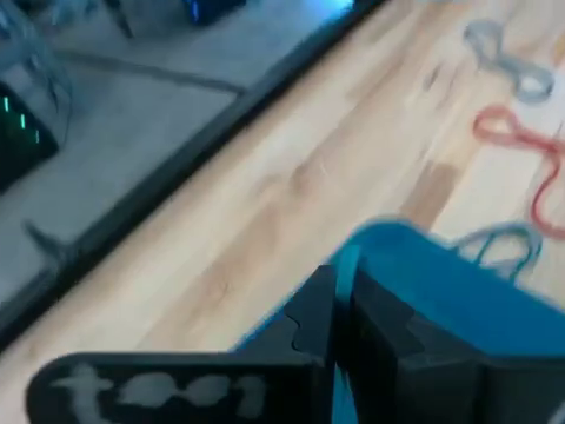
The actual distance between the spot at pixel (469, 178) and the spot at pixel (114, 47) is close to 3916 millimeters.
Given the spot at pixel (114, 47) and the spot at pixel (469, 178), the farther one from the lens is the spot at pixel (114, 47).
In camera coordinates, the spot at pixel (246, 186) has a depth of 349 millimeters.
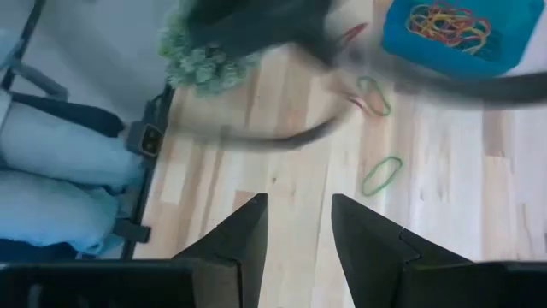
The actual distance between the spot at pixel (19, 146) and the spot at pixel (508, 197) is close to 708 millimeters.
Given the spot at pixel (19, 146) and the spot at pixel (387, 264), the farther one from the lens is the spot at pixel (19, 146).
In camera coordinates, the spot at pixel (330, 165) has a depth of 423 millimeters.
